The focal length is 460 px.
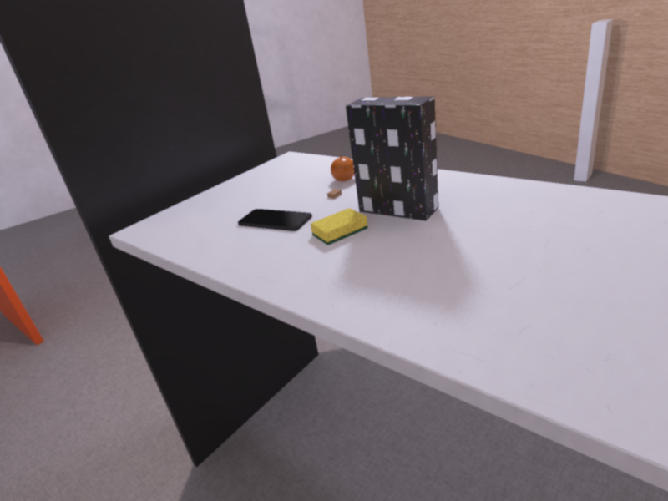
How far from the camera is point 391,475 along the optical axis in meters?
1.388

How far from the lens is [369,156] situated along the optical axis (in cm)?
88.4

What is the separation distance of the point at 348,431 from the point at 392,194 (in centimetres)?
97.3

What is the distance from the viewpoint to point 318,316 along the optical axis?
26.40 inches

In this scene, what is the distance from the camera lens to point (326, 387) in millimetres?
1735

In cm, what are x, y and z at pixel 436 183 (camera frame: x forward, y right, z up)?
(89.3, 19.9, 13.0)

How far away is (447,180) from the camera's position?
1.041m

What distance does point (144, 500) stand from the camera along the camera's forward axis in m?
1.435

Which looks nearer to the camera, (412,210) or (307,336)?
(412,210)

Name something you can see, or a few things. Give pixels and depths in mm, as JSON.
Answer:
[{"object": "phone", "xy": [275, 220], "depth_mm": 970}, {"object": "box", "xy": [395, 155], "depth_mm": 851}, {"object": "sponge", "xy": [339, 225], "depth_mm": 859}]

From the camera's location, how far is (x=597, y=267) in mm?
676

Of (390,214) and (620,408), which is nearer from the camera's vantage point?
(620,408)

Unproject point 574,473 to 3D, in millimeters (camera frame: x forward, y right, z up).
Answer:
(1312, 684, -637)

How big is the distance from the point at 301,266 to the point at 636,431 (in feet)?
1.709

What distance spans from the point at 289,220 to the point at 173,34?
0.589 metres

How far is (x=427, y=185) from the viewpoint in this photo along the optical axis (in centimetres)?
86.1

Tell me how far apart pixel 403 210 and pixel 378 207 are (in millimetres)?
56

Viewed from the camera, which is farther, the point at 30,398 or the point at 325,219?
the point at 30,398
